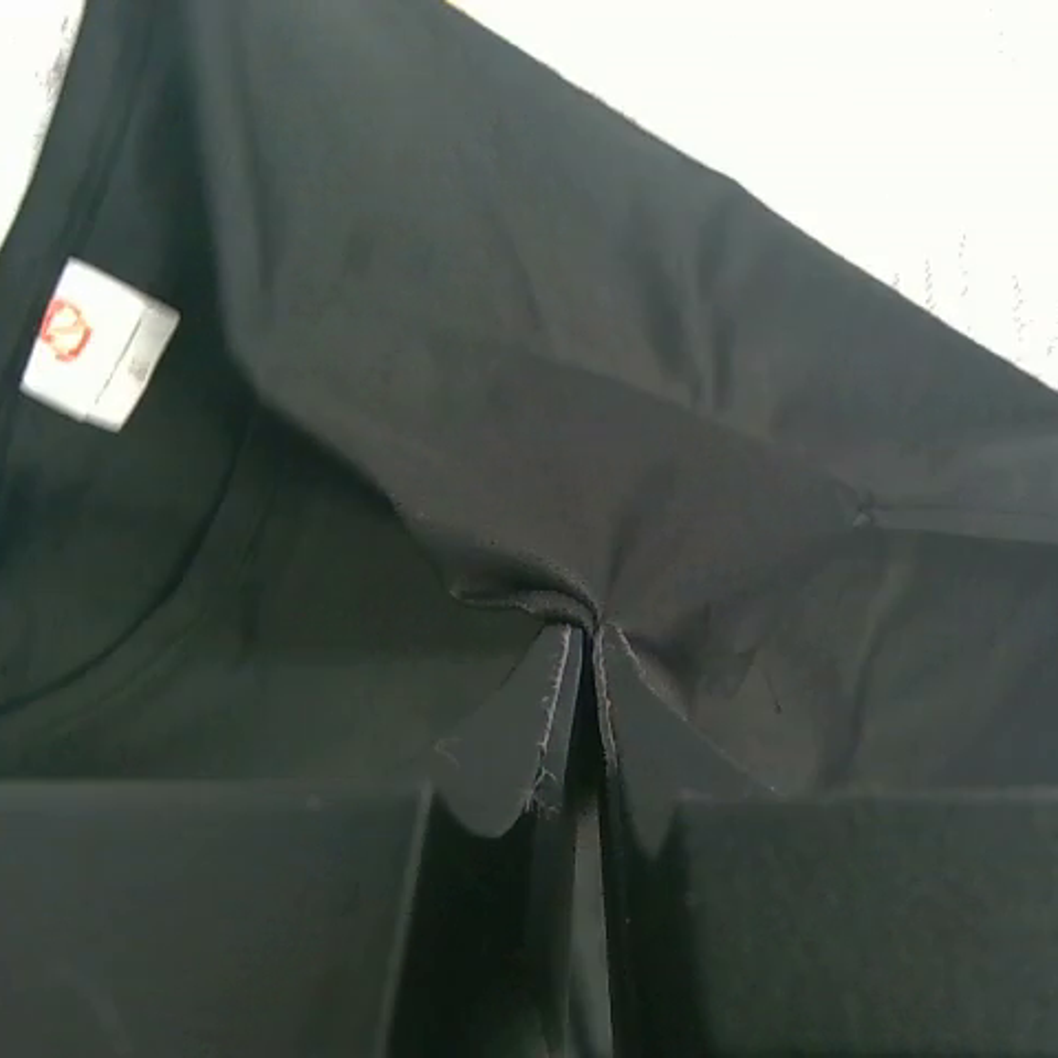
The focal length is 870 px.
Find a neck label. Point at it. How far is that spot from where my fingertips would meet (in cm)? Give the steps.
Where the fingertips would meet: at (580, 641), depth ≈ 14.9 cm
Neck label: at (100, 342), depth ≈ 19.6 cm
Forward = object depth − fingertip depth = 19.6 − 14.9 = 4.7 cm
Right of the fingertips ≈ -11.1 cm
Down from the fingertips ≈ -6.3 cm
Total distance = √(forward² + right² + down²) = √(4.7² + (-11.1)² + (-6.3)²) = 13.6 cm
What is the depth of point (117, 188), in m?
0.191
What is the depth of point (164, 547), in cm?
21.5
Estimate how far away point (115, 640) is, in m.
0.214
